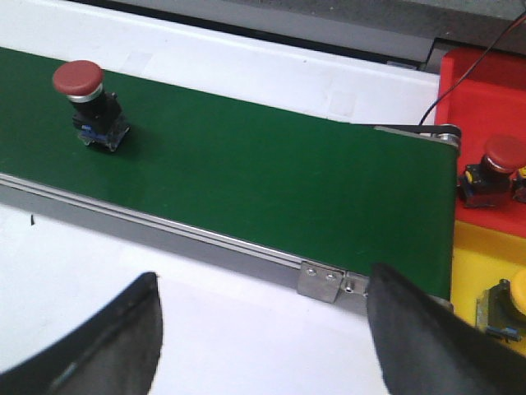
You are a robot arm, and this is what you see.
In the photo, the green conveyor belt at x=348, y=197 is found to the right of the gripper.
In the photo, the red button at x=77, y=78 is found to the left of the gripper.
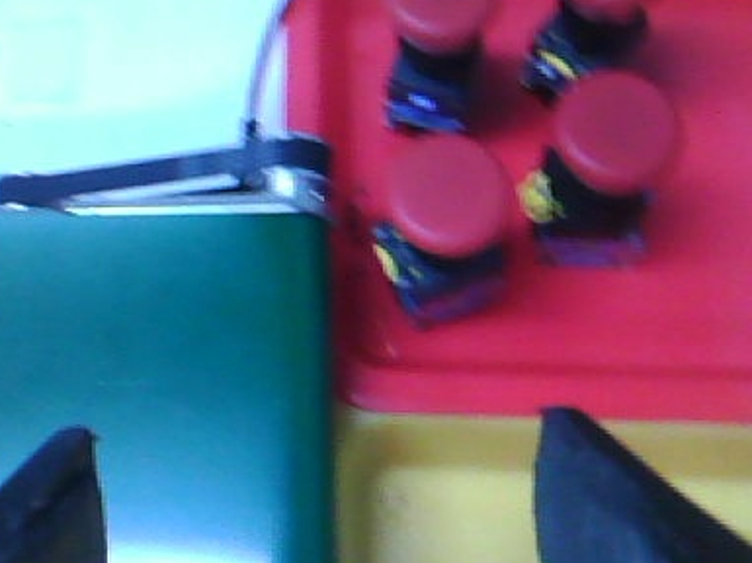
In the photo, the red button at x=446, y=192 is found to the right of the gripper.
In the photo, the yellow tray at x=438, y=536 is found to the right of the gripper.
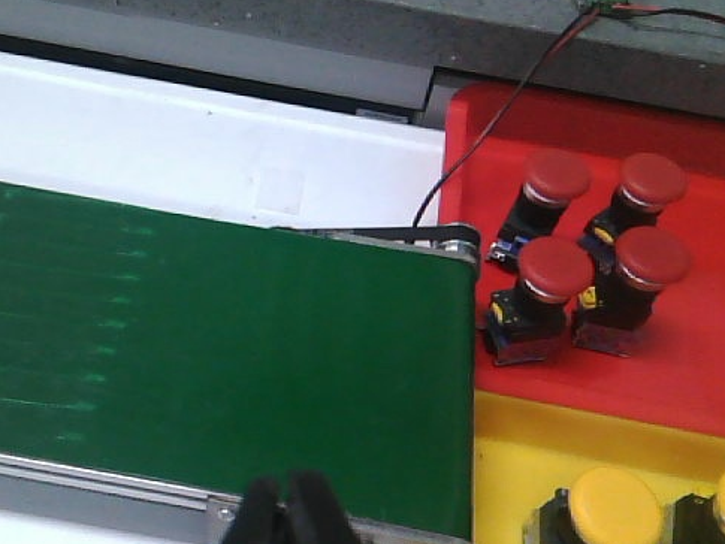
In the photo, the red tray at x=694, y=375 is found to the right of the gripper.
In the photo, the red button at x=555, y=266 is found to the right of the gripper.
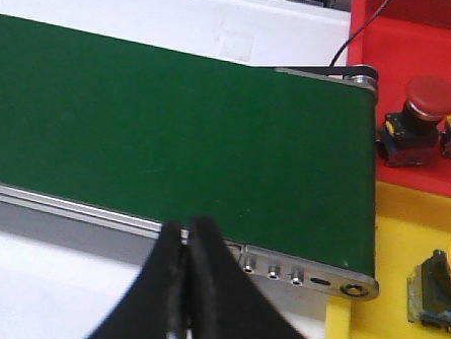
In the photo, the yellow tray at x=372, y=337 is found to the right of the gripper.
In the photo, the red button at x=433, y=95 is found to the right of the gripper.
